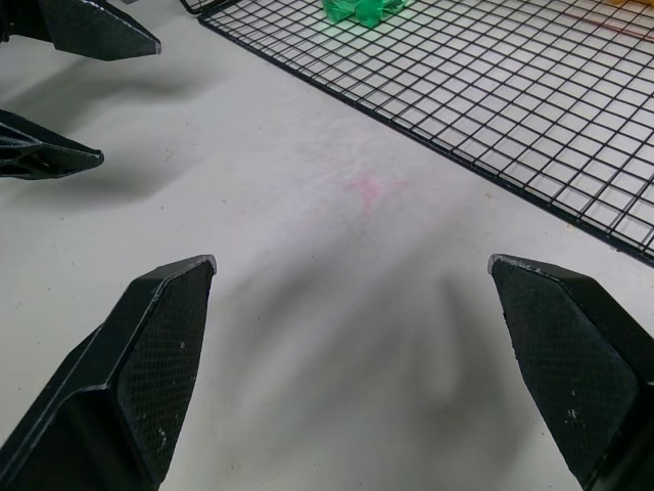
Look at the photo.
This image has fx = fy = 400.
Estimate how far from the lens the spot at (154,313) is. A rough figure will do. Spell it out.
sixty-eight millimetres
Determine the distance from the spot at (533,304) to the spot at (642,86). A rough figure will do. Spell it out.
one hundred ninety-two millimetres
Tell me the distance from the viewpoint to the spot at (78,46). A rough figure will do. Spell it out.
one hundred eighty-nine millimetres
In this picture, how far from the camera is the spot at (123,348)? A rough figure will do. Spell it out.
sixty-one millimetres
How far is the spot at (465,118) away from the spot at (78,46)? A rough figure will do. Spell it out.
one hundred ninety-three millimetres
